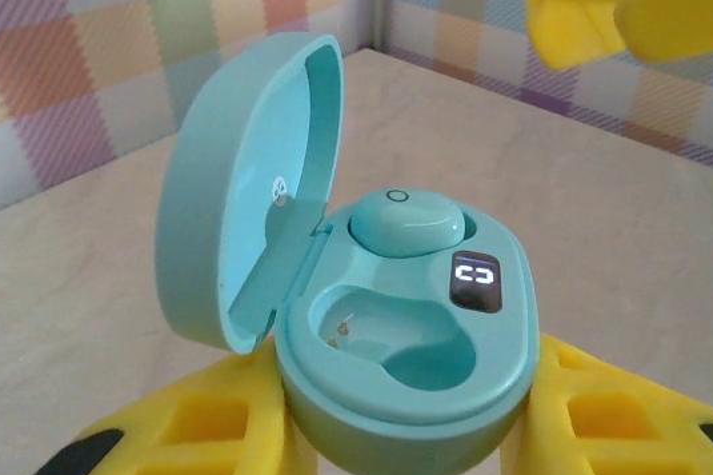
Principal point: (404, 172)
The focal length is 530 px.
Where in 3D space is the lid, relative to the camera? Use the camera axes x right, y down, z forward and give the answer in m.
(-0.024, -0.001, 0.094)
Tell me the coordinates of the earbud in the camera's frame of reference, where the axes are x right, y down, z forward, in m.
(-0.001, 0.009, 0.094)
